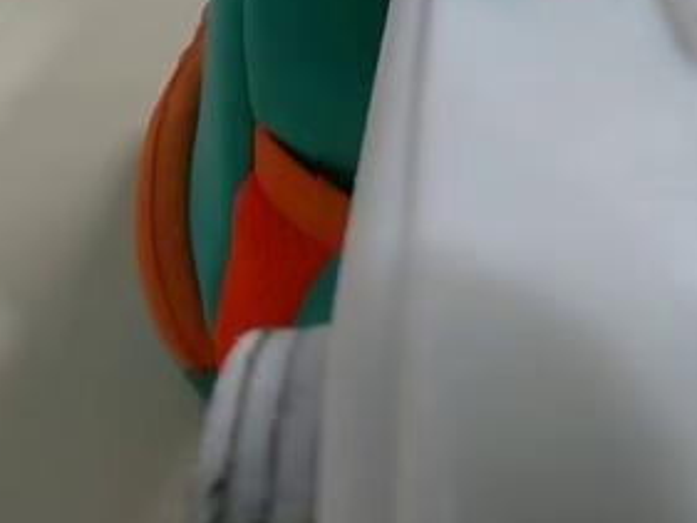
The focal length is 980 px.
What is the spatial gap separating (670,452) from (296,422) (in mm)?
26

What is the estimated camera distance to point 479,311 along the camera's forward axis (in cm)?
6.6

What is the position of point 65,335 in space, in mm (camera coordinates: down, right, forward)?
(24, -89, 324)

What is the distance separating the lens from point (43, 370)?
0.314 metres

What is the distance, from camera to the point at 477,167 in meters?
0.076

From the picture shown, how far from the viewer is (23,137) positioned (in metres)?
0.393

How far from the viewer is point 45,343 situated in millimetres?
322

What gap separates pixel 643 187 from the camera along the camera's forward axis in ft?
0.247

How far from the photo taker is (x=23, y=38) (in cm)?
44.2

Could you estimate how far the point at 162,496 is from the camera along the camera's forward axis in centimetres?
28.2

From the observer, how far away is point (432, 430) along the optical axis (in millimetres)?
63

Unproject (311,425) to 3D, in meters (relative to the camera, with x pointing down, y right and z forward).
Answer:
(0.012, -0.003, 0.070)

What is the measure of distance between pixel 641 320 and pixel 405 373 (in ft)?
0.055

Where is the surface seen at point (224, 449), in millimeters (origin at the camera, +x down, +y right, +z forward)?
(13, -9, 70)
